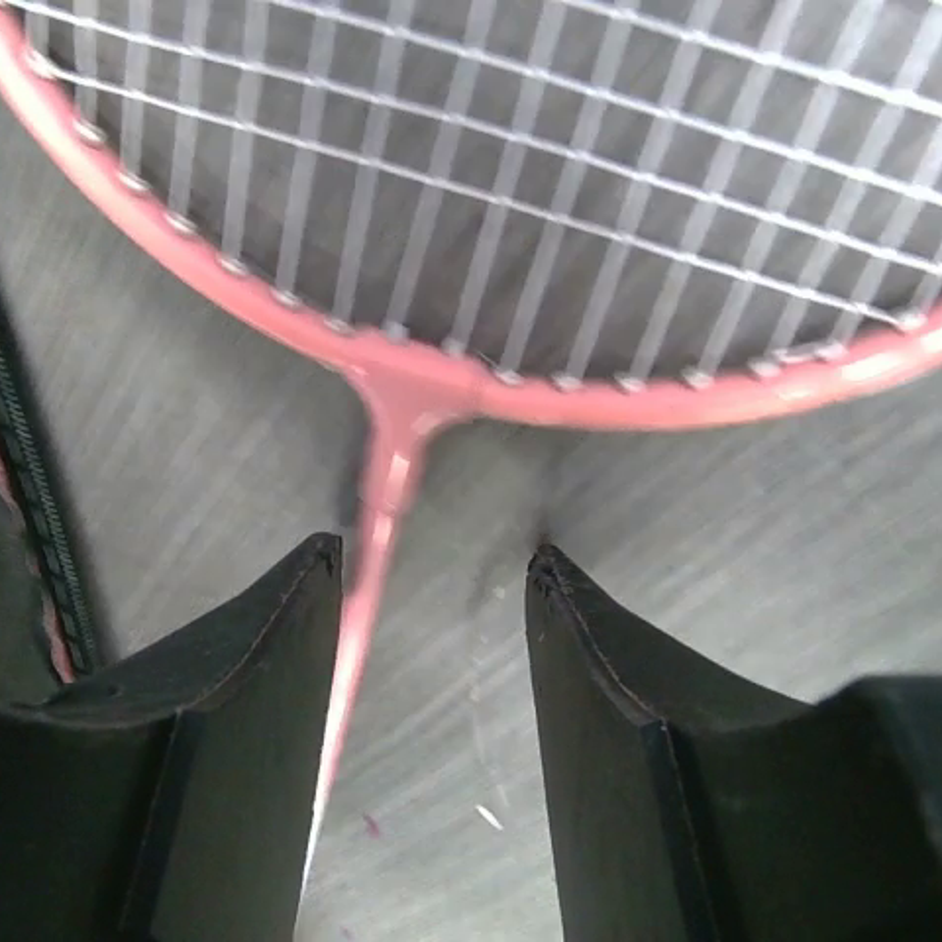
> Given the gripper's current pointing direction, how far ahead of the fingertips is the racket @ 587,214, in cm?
2.2 centimetres
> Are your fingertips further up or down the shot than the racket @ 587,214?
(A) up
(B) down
B
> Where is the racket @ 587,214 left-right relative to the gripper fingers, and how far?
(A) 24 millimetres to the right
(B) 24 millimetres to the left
A
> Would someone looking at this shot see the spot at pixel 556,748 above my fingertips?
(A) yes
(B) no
B
